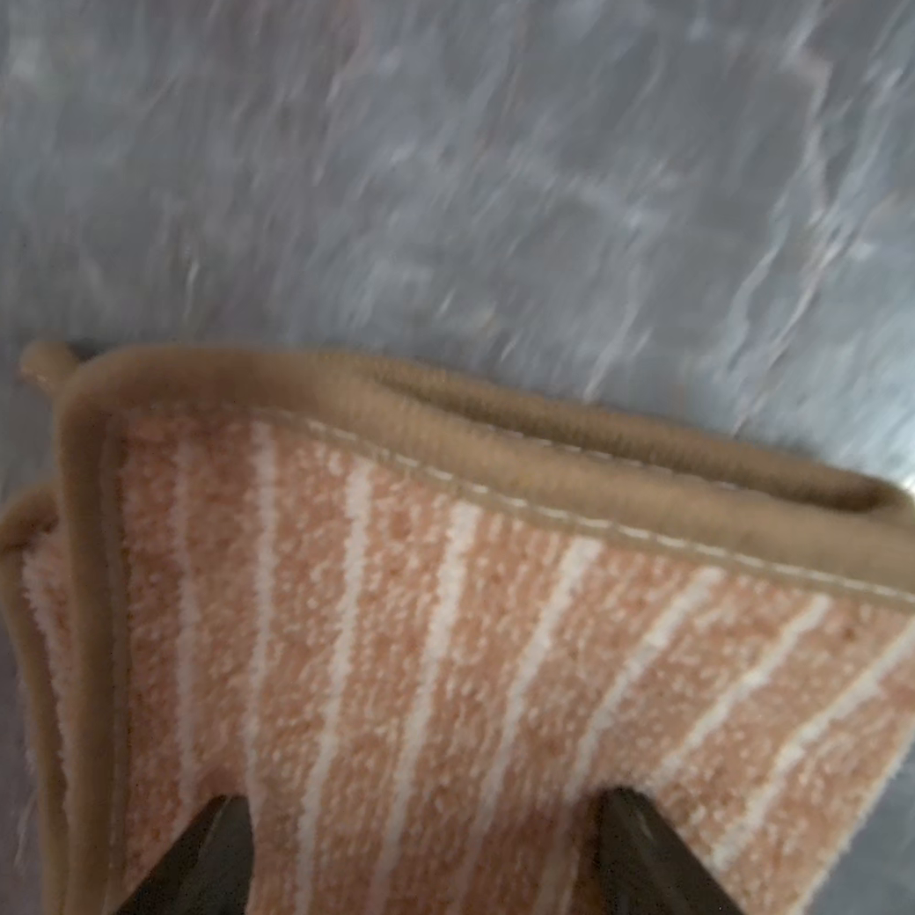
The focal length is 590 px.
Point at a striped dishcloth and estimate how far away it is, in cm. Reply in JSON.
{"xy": [500, 691], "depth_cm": 9.1}
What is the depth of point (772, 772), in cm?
8.6
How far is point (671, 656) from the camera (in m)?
0.084
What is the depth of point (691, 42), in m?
0.077
